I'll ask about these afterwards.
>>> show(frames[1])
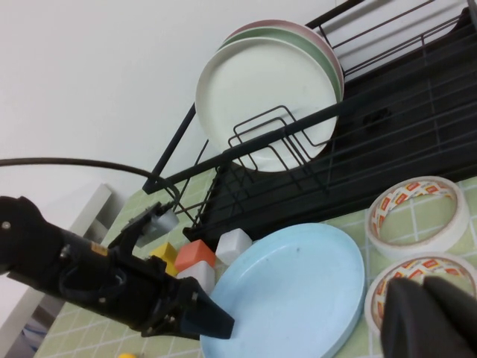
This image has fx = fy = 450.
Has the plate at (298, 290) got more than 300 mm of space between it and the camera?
yes
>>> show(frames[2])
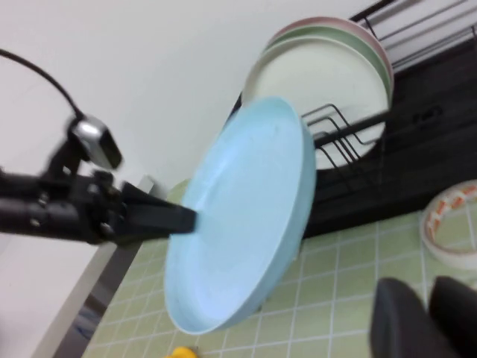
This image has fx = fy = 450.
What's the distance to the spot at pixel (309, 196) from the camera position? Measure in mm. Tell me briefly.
Looks like 313 mm.
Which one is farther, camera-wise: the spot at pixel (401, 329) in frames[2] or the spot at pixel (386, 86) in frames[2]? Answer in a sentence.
I'd go with the spot at pixel (386, 86) in frames[2].
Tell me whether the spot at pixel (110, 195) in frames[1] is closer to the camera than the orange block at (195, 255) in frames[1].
no
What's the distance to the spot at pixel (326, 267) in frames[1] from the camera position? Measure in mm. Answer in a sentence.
Its depth is about 464 mm.
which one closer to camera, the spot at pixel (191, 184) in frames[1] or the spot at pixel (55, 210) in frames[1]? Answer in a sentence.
That's the spot at pixel (191, 184) in frames[1].
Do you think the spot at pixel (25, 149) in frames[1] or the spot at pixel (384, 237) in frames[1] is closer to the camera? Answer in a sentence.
The spot at pixel (384, 237) in frames[1] is closer to the camera.
